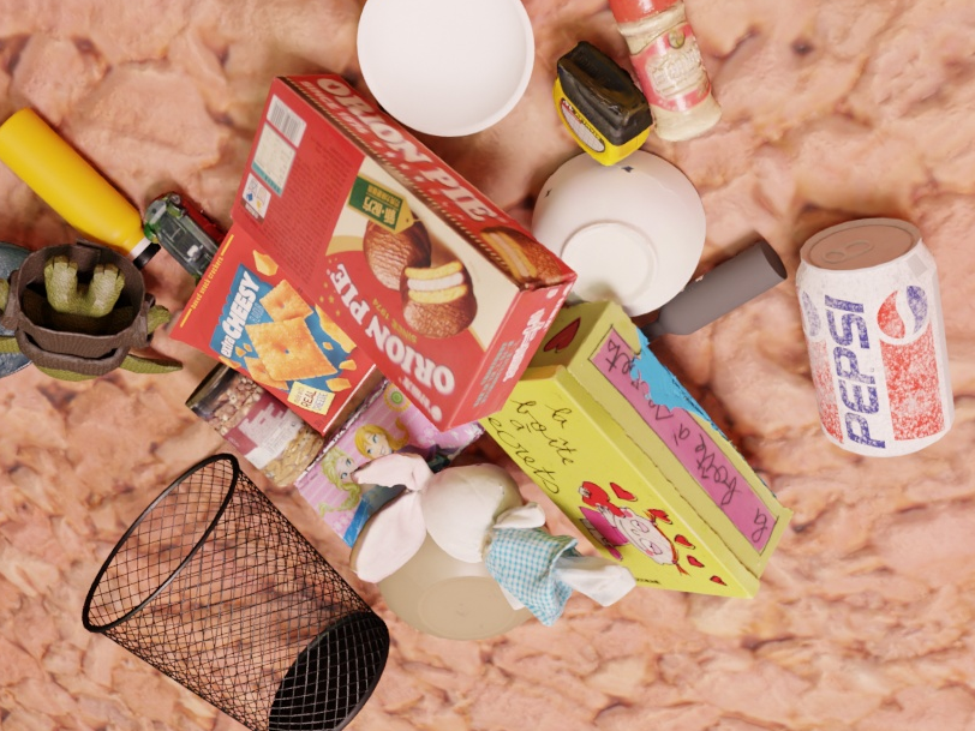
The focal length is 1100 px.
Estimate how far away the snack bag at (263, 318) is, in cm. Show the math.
Edge pixels: (200, 279), (370, 389)
Physical size ~ 15.3 cm
Size in pixels = sqrt((370 - 200)**2 + (389 - 279)**2) = 202 px
Depth = focal length * physical size / size in pixels = 1100 * 15.3 / 202 = 83.3 cm
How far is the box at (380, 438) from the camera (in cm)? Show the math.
Edge pixels: (344, 542), (477, 422)
Physical size ~ 14.1 cm
Size in pixels = sqrt((477 - 344)**2 + (542 - 422)**2) = 179 px
Depth = focal length * physical size / size in pixels = 1100 * 14.1 / 179 = 86.6 cm
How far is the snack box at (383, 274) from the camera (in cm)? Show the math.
Edge pixels: (256, 133), (528, 367)
Physical size ~ 22.9 cm
Size in pixels = sqrt((528 - 256)**2 + (367 - 133)**2) = 359 px
Depth = focal length * physical size / size in pixels = 1100 * 22.9 / 359 = 70.2 cm
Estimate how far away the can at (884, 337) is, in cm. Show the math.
Edge pixels: (856, 219), (891, 457)
Physical size ~ 15.0 cm
Size in pixels = sqrt((891 - 856)**2 + (457 - 219)**2) = 241 px
Depth = focal length * physical size / size in pixels = 1100 * 15.0 / 241 = 68.5 cm
